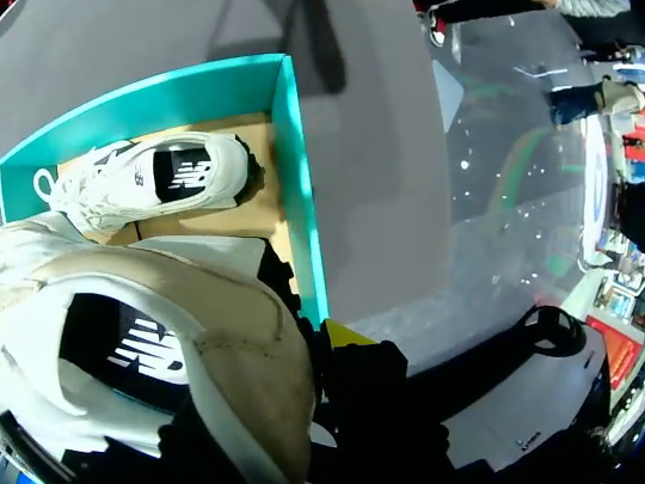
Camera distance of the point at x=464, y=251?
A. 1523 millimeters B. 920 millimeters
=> A. 1523 millimeters
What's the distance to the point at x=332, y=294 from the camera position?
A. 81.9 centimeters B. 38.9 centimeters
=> B. 38.9 centimeters
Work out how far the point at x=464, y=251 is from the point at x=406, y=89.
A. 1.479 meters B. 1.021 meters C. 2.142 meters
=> A. 1.479 meters
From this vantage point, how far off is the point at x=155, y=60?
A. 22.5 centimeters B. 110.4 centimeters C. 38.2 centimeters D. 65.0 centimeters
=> A. 22.5 centimeters
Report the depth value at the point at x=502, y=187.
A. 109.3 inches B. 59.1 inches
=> B. 59.1 inches
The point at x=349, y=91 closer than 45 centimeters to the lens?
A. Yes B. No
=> A. Yes
